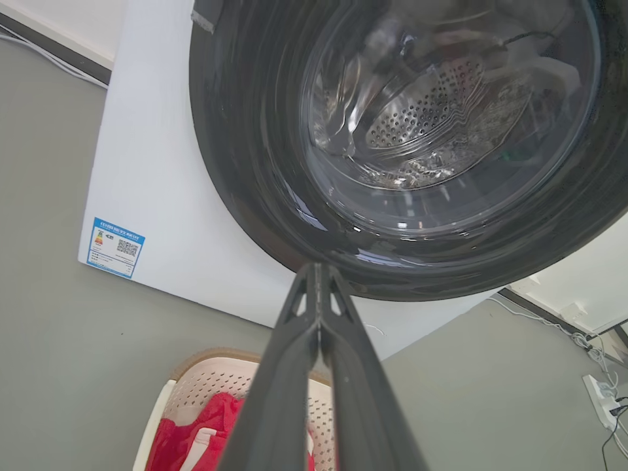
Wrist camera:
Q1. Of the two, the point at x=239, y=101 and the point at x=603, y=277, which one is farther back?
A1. The point at x=603, y=277.

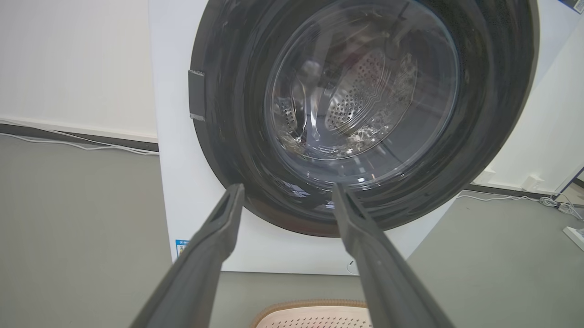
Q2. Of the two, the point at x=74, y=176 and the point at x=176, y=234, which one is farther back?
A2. The point at x=74, y=176.

